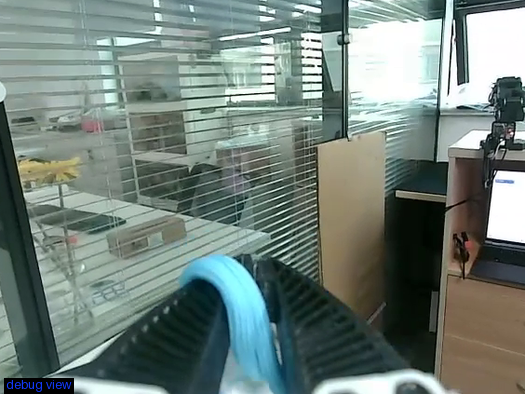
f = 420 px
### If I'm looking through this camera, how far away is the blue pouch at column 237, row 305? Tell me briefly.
4.4 in or so.

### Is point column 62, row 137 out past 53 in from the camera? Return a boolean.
False

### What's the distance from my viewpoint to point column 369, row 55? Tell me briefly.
About 53.5 in from the camera.

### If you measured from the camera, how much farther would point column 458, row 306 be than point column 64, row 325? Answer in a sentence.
I'd say 16.4 in.

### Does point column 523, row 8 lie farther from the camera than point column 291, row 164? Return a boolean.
True

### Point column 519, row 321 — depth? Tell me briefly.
Close to 41.4 in.

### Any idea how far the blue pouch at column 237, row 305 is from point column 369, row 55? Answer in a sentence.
My estimate is 54.5 in.

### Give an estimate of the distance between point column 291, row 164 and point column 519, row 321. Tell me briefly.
approx 28.1 in

